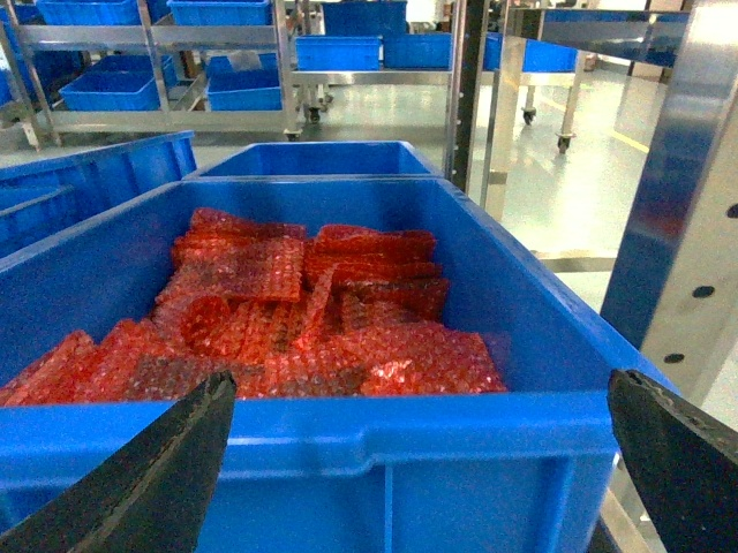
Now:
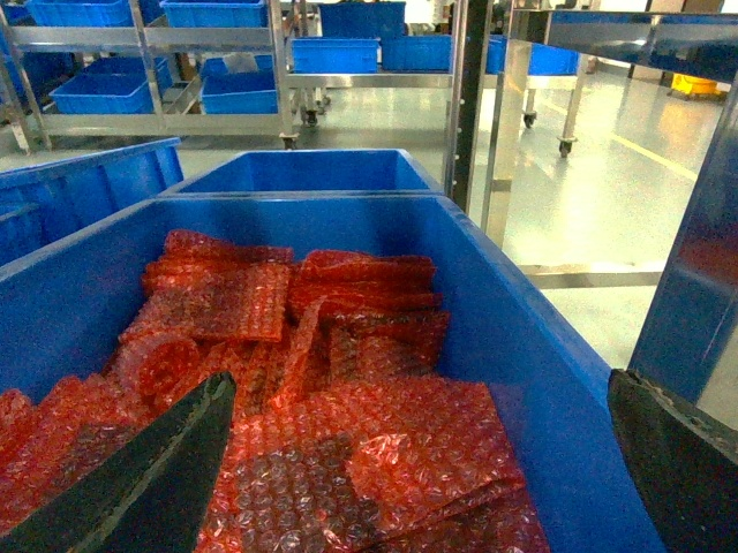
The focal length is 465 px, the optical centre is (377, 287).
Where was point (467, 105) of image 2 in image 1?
[466, 98]
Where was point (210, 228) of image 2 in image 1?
[230, 207]
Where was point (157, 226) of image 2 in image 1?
[182, 205]
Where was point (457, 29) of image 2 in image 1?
[456, 27]
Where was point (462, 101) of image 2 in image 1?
[461, 95]
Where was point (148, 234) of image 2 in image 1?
[175, 212]
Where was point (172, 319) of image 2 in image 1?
[201, 284]
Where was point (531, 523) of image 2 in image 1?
hidden
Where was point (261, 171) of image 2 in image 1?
[272, 159]
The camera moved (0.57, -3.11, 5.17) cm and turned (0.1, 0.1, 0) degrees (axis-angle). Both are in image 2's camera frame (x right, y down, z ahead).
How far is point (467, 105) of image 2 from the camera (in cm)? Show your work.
Same point in image 1: (466, 98)
Lens distortion: small
Without the rotation = (466, 98) rotated by (-0.1, -0.1, 0) degrees = (465, 99)
Disparity in y = 99 - 105 = -6 px, too small to triangulate
Depth by eye ≈ 77.5 cm
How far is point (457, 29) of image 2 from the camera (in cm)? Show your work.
Same point in image 1: (456, 27)
Lens distortion: small
Without the rotation = (456, 27) rotated by (-0.1, -0.1, 0) degrees = (455, 28)
Disparity in x = 455 - 457 = -2 px, too small to triangulate
Depth by eye ≈ 74.3 cm
